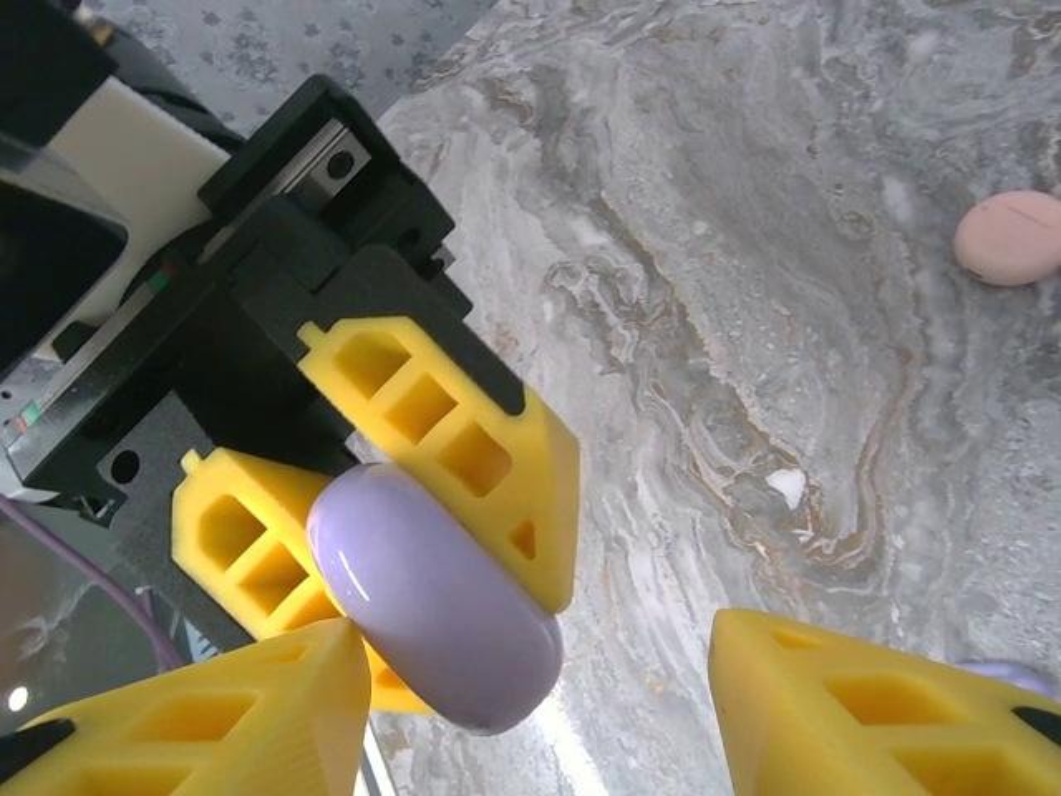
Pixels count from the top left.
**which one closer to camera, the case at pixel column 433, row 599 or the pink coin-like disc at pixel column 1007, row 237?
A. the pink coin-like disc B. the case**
B

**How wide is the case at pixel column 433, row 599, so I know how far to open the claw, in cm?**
1.9 cm

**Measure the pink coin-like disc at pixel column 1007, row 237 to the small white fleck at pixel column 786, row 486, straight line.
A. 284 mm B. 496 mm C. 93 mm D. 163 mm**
D

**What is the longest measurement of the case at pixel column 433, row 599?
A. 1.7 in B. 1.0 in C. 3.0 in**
A

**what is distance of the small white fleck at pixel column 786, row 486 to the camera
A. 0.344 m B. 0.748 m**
A

